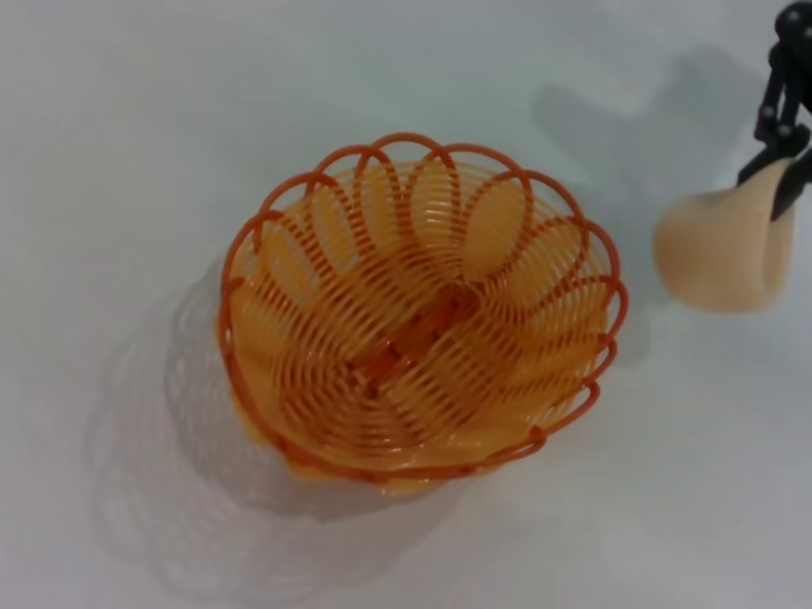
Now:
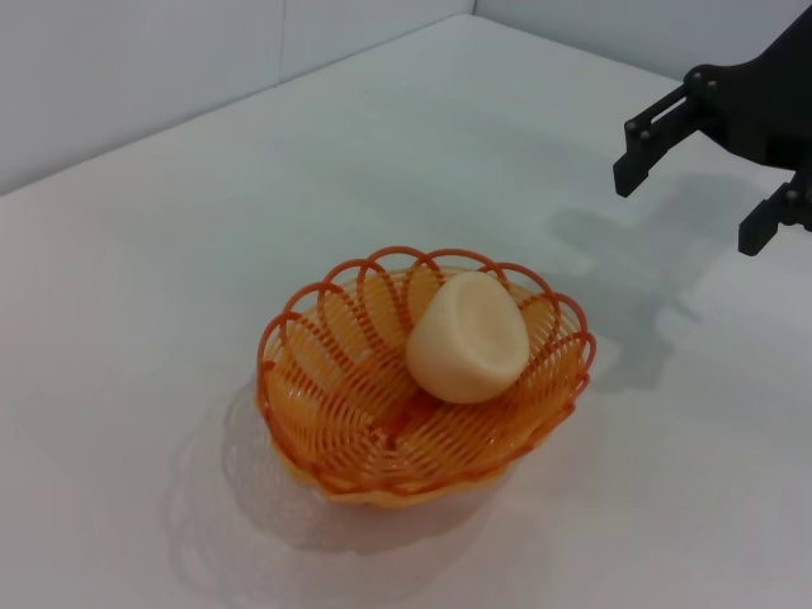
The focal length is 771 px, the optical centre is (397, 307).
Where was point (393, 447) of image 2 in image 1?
[374, 395]
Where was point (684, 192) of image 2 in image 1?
[728, 84]
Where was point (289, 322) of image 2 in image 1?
[267, 224]
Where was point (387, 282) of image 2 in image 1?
[391, 175]
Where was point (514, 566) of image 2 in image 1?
[491, 549]
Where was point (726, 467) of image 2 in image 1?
[727, 443]
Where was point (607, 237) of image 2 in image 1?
[639, 132]
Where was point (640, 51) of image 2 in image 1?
out of view
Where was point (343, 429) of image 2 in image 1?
[316, 362]
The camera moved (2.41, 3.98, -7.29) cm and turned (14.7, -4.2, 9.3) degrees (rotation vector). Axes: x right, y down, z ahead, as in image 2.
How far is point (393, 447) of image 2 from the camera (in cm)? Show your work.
Same point in image 1: (374, 395)
Lens distortion: small
Corrected for the turn = (374, 395) rotated by (-14.7, 4.2, -9.3) degrees = (463, 604)
Disparity in y = 604 - 447 = 157 px
Pixels from centre = 604 - 307 = 297 px
Depth = (focal length * move down - pixels from centre * move ahead) / disparity = (771 * 3.98 - 297 * (-7.29)) / 157 = (3068.58 - (-2165.13)) / 157 = 5233.71 / 157 = 33.3 cm
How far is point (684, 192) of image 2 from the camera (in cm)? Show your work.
Same point in image 1: (728, 84)
Lens distortion: small
Corrected for the turn = (728, 84) rotated by (-14.7, 4.2, -9.3) degrees = (755, 230)
Disparity in x = 755 - 684 = 71 px
Pixels from centre = 755 - 397 = 358 px
Depth = (focal length * move right - pixels from centre * move ahead) / disparity = (771 * 2.41 - 358 * (-7.29)) / 71 = (1858.11 - (-2609.82)) / 71 = 4467.93 / 71 = 62.9 cm
